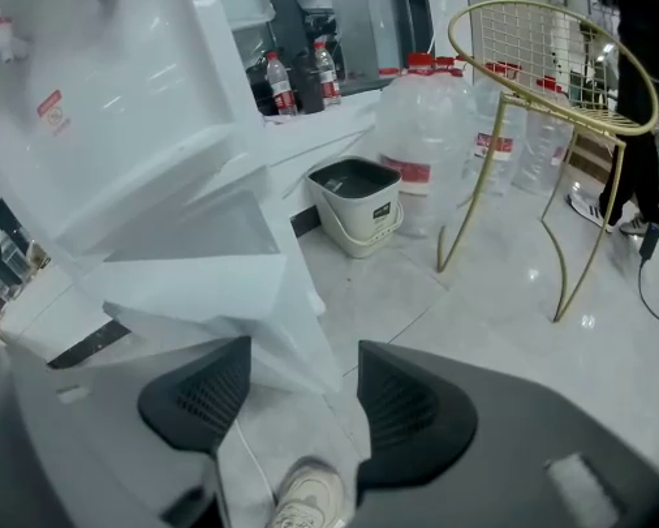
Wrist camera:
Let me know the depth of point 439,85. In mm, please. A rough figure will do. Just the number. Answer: 326
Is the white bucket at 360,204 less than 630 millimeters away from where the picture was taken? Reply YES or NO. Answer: YES
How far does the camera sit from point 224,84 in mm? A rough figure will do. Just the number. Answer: 126
